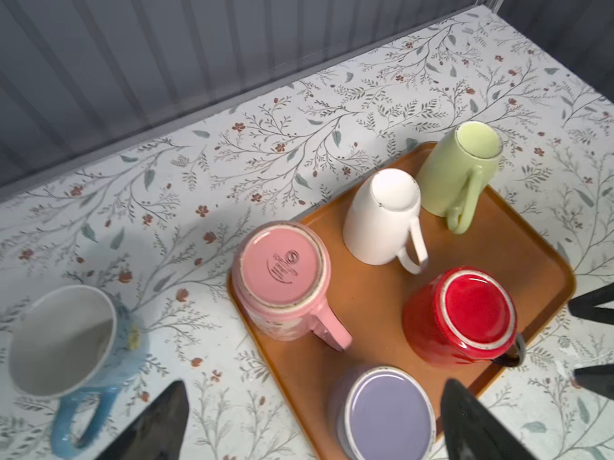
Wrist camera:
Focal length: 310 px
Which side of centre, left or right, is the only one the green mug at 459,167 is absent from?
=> left
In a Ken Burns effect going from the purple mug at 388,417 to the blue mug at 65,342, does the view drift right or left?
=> left
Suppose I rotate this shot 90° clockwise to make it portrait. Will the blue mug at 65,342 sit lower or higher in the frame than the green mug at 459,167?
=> higher
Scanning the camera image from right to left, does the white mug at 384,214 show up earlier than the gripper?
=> yes
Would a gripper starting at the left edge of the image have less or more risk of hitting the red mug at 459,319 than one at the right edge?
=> less
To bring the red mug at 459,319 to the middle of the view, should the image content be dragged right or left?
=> left
